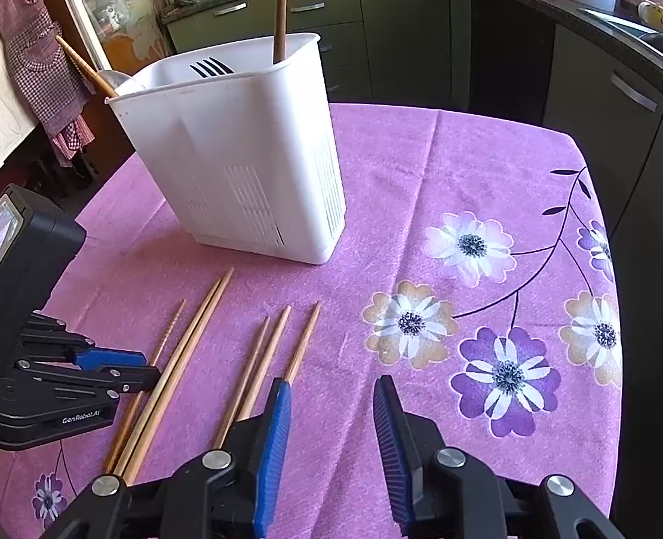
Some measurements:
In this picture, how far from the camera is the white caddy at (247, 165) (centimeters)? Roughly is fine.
21 cm

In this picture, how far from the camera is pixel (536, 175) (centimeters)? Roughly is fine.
31 cm

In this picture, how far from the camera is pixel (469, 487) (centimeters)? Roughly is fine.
6 cm

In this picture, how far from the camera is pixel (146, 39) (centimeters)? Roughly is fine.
120 cm

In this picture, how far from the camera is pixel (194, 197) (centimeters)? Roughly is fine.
26 cm

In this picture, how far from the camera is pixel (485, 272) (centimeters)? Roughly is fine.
25 cm

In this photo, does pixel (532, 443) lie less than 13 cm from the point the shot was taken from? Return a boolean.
False

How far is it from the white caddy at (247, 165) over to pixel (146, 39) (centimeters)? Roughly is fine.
155 cm

